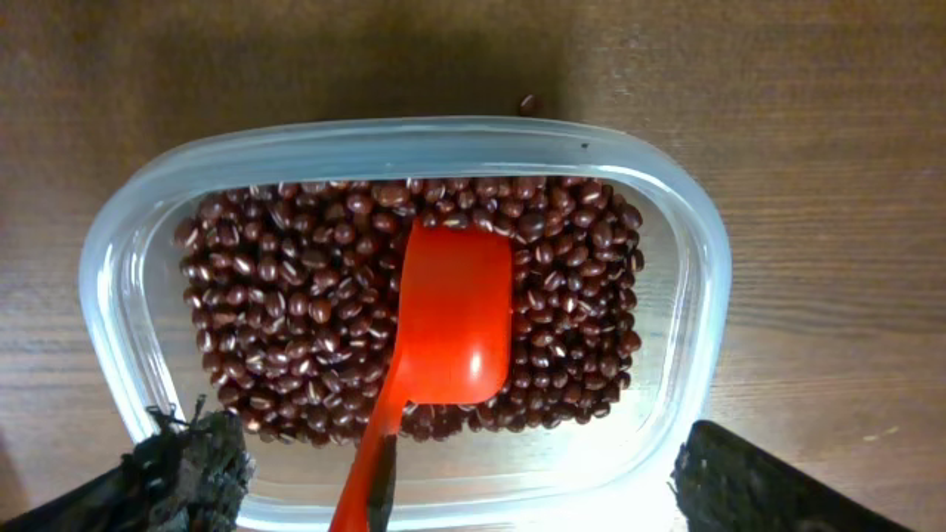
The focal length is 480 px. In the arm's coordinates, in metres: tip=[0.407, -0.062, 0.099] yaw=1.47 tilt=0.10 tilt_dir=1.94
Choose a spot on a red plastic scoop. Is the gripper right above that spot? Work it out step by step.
Red plastic scoop: at (448, 370)
Going straight down, the gripper lands at: (456, 343)
Offset right in the picture ≈ -0.002 m
Offset up in the picture ≈ -0.008 m
Picture right, in the arm's axes = (cos(yaw), sin(yaw)) = (cos(1.47), sin(1.47)) = (0.101, 0.995)
Picture up, in the arm's axes = (-sin(yaw), cos(yaw)) = (-0.995, 0.101)
Move = offset right * picture right + offset up * picture up = -0.002 * (0.101, 0.995) + (-0.008) * (-0.995, 0.101) = (0.008, -0.003) m
New position = tip + move = (0.407, -0.062) + (0.008, -0.003) = (0.415, -0.065) m
Length of the move = sqrt(0.008^2 + (-0.003)^2) = 0.009 m
Lined up (within 0.02 m)? 0.009 < 0.02, so yes
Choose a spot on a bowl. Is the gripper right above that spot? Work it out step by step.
Bowl: at (593, 479)
Going straight down, the gripper lands at: (456, 343)
Offset right in the picture ≈ 0.044 m
Offset up in the picture ≈ -0.054 m
Picture right, in the arm's axes = (cos(yaw), sin(yaw)) = (cos(1.47), sin(1.47)) = (0.101, 0.995)
Picture up, in the arm's axes = (-sin(yaw), cos(yaw)) = (-0.995, 0.101)
Move = offset right * picture right + offset up * picture up = 0.044 * (0.101, 0.995) + (-0.054) * (-0.995, 0.101) = (0.058, 0.038) m
New position = tip + move = (0.407, -0.062) + (0.058, 0.038) = (0.465, -0.024) m
Length of the move = sqrt(0.058^2 + 0.038^2) = 0.069 m
Lined up (within 0.02 m)? 0.069 >= 0.02, so no
